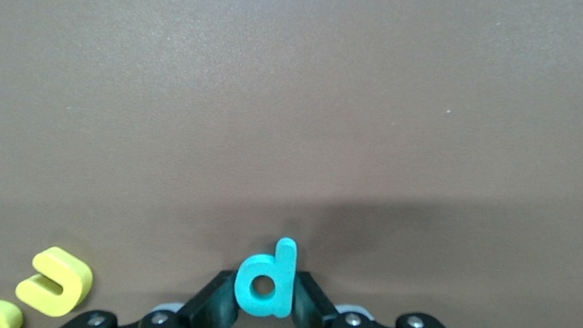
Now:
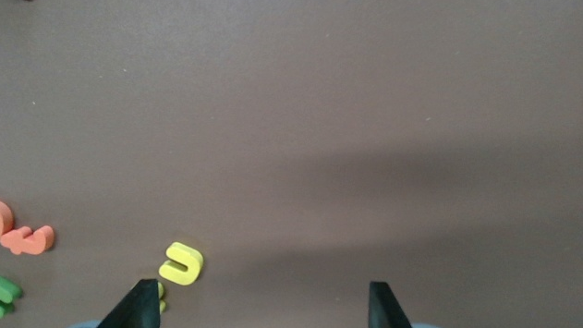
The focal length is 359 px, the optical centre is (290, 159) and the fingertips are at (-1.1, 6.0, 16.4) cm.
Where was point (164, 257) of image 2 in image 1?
[31, 269]
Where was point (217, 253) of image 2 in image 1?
[116, 272]
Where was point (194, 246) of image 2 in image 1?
[81, 255]
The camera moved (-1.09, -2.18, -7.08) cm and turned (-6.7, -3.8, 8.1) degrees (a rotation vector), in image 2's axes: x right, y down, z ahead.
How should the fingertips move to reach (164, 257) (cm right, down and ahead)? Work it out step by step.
In image 1: (31, 269)
Lens distortion: small
Corrected for the turn = (31, 269) rotated by (6.7, 3.8, -8.1) degrees = (87, 252)
Parallax in x = 87 − 164 = -77 px
Pixels from centre = 87 − 290 = -203 px
Depth = (focal length × move right − pixels from centre × move ahead) ÷ parallax = (359 × (-1.09) − (-203) × (-7.08)) ÷ (-77) = (-391.31 − 1437.24) ÷ (-77) = -1828.55 ÷ (-77) = 23.7 cm
Right of the camera = (x − centre x) × depth ÷ focal length = (164 − 290) × 23.7 ÷ 359 = -8.3 cm
Down from the camera = (y − centre y) × depth ÷ focal length = (257 − 159) × 23.7 ÷ 359 = 6.5 cm
From the fingertips = (right, down, depth) − fingertips = (-8.3, 6.5, 23.7) − (-1.1, 6.0, 16.4) = (-7.2, 0.5, 7.3) cm
Would closing now pinch that exact spot? no
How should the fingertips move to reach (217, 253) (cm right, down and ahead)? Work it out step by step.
In image 1: (116, 272)
Lens distortion: small
Corrected for the turn = (116, 272) rotated by (6.7, 3.8, -8.1) degrees = (163, 245)
Parallax in x = 163 − 217 = -54 px
Pixels from centre = 163 − 290 = -127 px
Depth = (focal length × move right − pixels from centre × move ahead) ÷ parallax = (359 × (-1.09) − (-127) × (-7.08)) ÷ (-54) = (-391.31 − 899.16) ÷ (-54) = -1290.47 ÷ (-54) = 23.9 cm
Right of the camera = (x − centre x) × depth ÷ focal length = (217 − 290) × 23.9 ÷ 359 = -4.9 cm
Down from the camera = (y − centre y) × depth ÷ focal length = (253 − 159) × 23.9 ÷ 359 = 6.3 cm
From the fingertips = (right, down, depth) − fingertips = (-4.9, 6.3, 23.9) − (-1.1, 6.0, 16.4) = (-3.8, 0.3, 7.5) cm
Would closing now pinch that exact spot? no
